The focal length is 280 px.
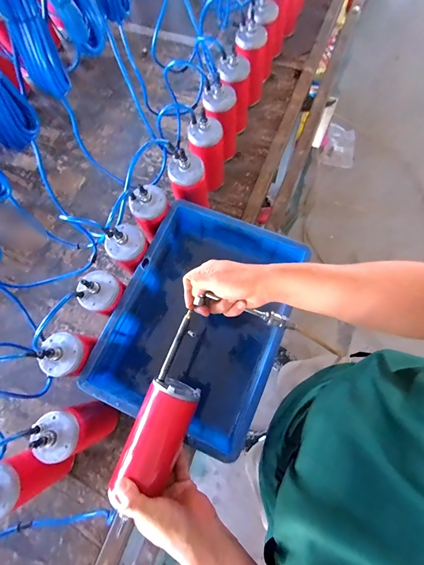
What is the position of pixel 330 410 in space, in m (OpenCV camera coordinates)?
(0.145, 0.156, 0.341)

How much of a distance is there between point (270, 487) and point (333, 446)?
160mm

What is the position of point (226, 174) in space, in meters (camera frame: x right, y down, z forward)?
(0.038, -0.291, 0.747)

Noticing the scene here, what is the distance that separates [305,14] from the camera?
0.873 metres

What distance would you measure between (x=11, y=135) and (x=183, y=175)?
0.278m

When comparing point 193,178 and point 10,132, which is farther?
point 193,178

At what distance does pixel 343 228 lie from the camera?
1.515 m

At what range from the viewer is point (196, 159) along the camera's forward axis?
572 mm

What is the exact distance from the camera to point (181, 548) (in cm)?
33.8

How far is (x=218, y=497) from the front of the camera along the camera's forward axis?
3.835 ft

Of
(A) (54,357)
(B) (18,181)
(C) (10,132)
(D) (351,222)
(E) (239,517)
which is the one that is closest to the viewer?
(C) (10,132)

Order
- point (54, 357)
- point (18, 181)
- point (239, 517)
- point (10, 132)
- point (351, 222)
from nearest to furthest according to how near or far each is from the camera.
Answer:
point (10, 132) → point (54, 357) → point (18, 181) → point (239, 517) → point (351, 222)

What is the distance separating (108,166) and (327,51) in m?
1.593

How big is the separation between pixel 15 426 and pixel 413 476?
0.724 meters

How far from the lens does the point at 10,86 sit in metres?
0.354

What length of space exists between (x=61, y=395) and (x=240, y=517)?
1001 mm

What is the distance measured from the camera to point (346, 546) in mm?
227

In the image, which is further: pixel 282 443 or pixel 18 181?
pixel 18 181

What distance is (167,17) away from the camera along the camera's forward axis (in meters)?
0.947

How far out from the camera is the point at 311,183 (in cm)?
158.3

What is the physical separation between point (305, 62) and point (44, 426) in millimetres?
1143

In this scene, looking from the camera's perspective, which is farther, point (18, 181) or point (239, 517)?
point (239, 517)

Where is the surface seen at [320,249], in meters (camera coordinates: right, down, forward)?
(0.600, -0.182, 1.535)
